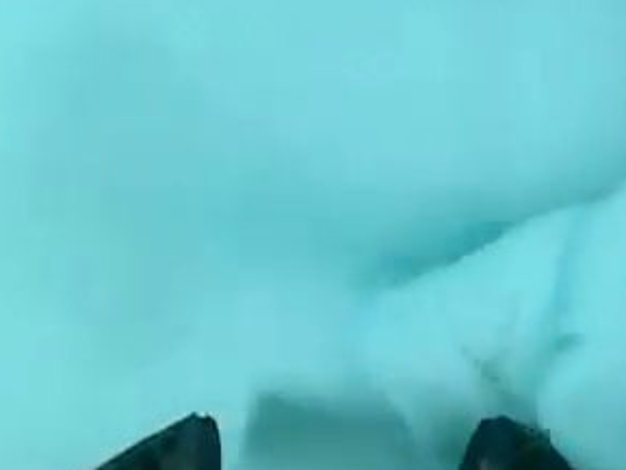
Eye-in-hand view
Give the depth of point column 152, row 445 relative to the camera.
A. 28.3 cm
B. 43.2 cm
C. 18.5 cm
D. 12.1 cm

D

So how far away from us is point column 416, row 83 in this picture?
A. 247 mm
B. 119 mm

B

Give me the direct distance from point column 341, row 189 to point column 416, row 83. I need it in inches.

0.7 in

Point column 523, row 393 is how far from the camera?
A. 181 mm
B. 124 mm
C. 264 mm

B

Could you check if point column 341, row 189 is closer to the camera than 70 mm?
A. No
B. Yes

A

